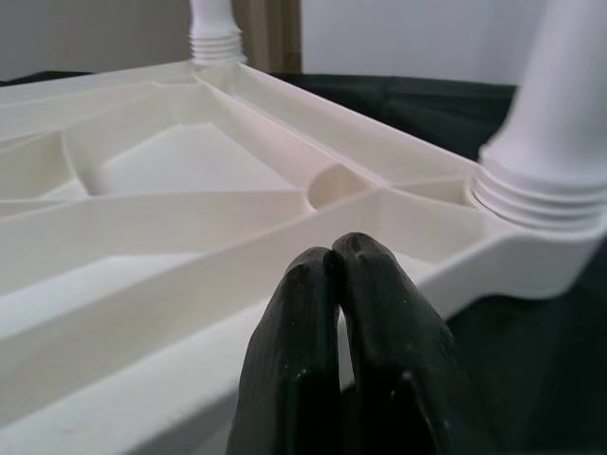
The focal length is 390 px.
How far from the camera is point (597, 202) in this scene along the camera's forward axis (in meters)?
0.144

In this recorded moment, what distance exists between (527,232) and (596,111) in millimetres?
48

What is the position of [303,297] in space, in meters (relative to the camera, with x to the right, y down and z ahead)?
(0.000, 0.014, 0.070)

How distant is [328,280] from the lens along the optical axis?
7.7 centimetres

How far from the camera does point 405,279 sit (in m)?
0.075

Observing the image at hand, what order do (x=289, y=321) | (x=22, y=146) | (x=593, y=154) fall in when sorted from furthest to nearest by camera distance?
1. (x=22, y=146)
2. (x=593, y=154)
3. (x=289, y=321)

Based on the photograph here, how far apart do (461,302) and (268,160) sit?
14.6cm

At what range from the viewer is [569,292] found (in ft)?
0.568

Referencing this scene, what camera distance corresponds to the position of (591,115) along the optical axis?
0.129m

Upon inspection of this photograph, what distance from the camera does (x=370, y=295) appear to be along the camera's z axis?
2.69 inches

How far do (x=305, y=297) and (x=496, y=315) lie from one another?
128 millimetres

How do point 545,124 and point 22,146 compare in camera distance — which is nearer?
point 545,124

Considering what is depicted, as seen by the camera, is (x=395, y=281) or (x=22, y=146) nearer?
(x=395, y=281)

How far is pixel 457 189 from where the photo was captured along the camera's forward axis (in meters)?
0.175

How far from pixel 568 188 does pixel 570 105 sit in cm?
2.9

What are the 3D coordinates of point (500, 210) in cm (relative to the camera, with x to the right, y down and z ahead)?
(7.9, -0.5, 15.3)

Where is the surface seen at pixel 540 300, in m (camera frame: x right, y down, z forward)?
(0.106, 0.035, 0.169)

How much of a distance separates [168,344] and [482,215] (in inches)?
5.17

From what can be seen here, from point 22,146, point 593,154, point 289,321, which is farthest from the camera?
point 22,146

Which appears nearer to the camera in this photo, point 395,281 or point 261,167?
point 395,281

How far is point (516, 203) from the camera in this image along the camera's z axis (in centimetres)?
14.7

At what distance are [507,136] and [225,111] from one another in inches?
8.40

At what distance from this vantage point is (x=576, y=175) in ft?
0.452
